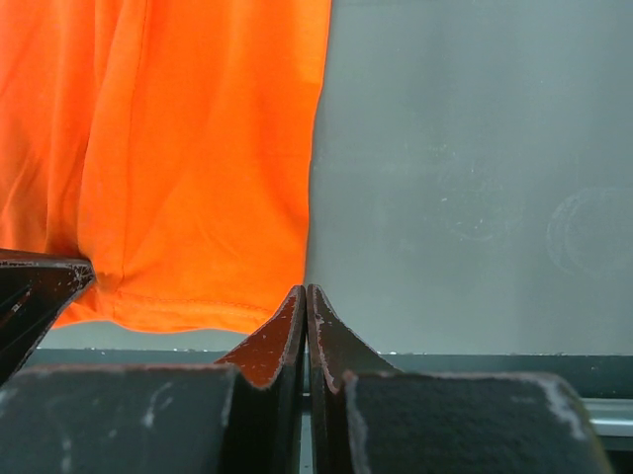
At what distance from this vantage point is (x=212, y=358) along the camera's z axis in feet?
0.77

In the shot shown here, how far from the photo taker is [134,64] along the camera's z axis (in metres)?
0.19

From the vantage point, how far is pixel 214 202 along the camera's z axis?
20.3 cm

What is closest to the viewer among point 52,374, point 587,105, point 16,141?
point 52,374

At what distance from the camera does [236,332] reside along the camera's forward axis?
0.23 metres

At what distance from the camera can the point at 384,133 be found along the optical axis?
192 millimetres

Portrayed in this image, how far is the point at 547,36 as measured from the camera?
0.17m

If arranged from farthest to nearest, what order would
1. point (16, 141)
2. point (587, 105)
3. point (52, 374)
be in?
point (16, 141)
point (587, 105)
point (52, 374)

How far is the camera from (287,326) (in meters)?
0.10

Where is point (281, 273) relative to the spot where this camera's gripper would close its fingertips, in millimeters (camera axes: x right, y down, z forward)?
(-15, -3, 60)

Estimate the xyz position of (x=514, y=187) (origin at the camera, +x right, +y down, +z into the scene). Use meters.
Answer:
(0.098, -0.026, 0.191)

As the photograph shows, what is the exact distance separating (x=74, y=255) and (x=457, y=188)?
21.1cm

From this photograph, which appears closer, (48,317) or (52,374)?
(52,374)

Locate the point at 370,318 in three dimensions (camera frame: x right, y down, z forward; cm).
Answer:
(3.0, 4.4, 21.6)

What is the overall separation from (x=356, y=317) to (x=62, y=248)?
169 millimetres

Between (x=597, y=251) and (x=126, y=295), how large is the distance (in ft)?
0.82

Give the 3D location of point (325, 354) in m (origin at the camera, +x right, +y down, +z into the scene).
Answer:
(0.002, 0.024, 0.083)

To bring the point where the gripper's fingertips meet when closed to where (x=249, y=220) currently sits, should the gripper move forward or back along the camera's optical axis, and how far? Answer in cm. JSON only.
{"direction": "forward", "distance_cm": 5.4}

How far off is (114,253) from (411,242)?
0.16 m

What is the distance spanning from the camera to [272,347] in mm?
86

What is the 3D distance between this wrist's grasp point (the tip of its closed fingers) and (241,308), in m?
0.08

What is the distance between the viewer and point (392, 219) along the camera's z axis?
0.20 metres

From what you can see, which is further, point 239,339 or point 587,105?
point 239,339

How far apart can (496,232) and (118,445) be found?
20.0cm

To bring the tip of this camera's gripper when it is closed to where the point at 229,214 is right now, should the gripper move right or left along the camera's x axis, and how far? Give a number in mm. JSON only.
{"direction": "left", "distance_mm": 42}

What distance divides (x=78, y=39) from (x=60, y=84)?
0.079 feet
